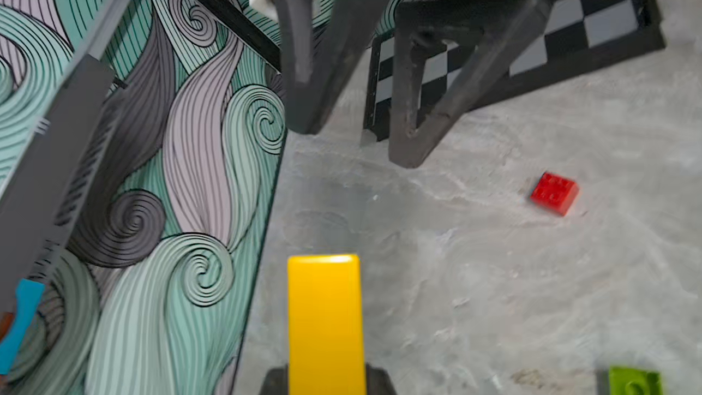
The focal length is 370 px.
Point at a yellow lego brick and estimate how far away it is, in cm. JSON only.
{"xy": [325, 304], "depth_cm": 8.3}
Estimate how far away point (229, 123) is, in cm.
76.4
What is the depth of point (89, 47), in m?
0.57
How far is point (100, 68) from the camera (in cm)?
44.8
